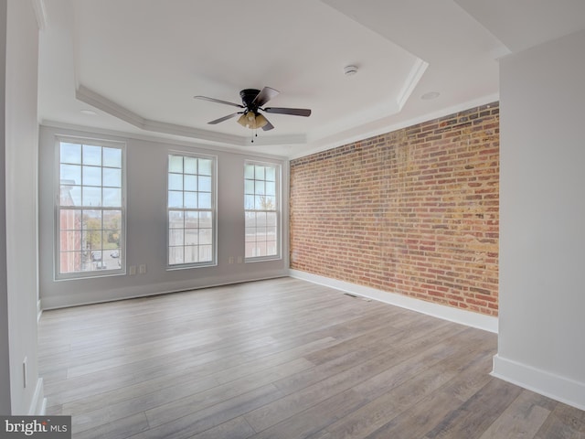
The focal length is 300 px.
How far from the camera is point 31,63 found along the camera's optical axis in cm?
172

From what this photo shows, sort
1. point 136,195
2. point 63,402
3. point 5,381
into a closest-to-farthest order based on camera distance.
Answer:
point 5,381
point 63,402
point 136,195

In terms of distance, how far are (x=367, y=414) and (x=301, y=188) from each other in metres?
4.48

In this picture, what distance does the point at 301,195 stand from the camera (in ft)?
19.4

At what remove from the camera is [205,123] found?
4.50 m

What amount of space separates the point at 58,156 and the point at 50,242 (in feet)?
3.90

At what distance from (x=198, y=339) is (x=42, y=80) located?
2.86 meters

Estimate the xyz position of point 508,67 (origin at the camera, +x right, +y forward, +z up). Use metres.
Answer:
(1.63, 2.24, 1.15)

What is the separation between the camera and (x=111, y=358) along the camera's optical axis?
2.59 meters

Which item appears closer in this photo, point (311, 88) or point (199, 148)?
point (311, 88)

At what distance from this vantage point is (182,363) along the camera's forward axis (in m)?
2.49

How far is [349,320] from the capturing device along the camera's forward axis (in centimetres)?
352

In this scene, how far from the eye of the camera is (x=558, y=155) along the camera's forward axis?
201 centimetres

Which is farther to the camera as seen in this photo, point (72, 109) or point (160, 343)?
point (72, 109)

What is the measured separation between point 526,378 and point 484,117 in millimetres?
2481

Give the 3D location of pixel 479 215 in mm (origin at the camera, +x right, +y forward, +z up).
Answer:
(2029, 3223, 45)

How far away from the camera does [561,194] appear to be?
1991mm

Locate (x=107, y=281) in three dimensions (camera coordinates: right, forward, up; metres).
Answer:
(-2.74, 4.39, -0.91)

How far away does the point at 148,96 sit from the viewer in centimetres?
350

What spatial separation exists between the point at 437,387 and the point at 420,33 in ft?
8.11

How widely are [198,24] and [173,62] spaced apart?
69 cm

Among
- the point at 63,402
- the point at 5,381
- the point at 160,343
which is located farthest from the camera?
the point at 160,343
